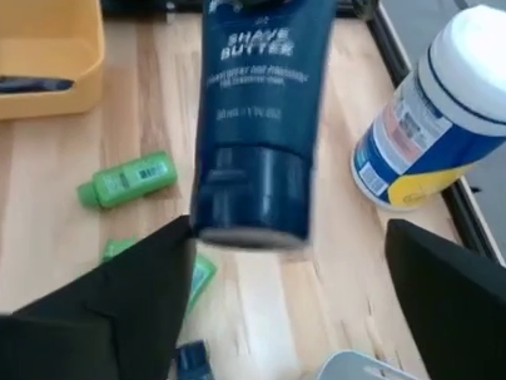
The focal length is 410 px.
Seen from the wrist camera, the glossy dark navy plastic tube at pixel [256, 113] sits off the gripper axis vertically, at 3 centimetres up.
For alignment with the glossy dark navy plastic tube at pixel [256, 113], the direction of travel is left.
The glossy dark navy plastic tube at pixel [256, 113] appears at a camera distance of 9 centimetres.
